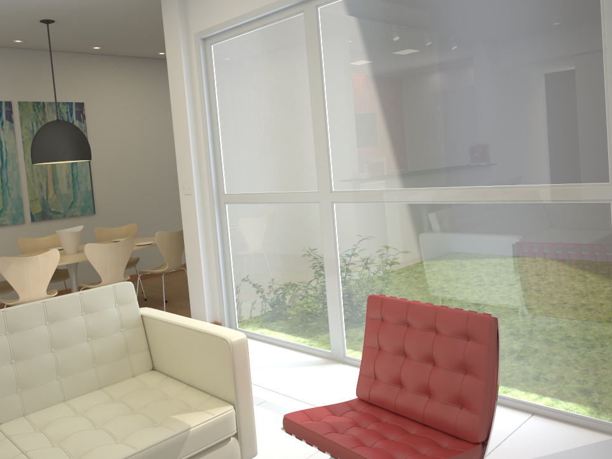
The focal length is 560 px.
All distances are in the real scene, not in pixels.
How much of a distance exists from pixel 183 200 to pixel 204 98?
3.18 ft

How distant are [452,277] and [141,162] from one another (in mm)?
5769

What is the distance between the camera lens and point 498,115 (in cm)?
306

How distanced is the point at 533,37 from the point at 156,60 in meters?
6.43

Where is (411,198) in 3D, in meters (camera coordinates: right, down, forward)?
(0.67, -0.19, 3.54)

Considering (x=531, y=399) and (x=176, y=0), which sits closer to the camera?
(x=531, y=399)

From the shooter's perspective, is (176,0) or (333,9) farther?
(176,0)

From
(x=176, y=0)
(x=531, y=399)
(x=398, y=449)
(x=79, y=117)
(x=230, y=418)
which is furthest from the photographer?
(x=79, y=117)

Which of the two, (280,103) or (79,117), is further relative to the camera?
(79,117)

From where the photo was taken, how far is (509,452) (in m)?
2.82

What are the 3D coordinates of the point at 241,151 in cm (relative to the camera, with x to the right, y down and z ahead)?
(-55, -66, 470)

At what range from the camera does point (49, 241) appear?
6.57 m

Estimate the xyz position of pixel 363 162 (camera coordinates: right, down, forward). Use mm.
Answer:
(392, -459, 3788)

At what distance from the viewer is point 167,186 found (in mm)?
8332

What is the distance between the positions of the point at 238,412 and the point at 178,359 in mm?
483

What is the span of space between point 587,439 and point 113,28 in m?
5.95

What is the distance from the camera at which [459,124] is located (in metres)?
3.24

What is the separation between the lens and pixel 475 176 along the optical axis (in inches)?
127

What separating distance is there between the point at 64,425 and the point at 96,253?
10.1 feet

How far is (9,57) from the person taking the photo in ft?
22.1

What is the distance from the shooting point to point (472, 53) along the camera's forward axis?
3.11 m

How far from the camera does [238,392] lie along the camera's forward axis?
257 centimetres

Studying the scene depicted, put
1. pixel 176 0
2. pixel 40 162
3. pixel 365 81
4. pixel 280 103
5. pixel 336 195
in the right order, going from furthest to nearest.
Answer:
pixel 40 162 > pixel 176 0 > pixel 280 103 > pixel 336 195 > pixel 365 81
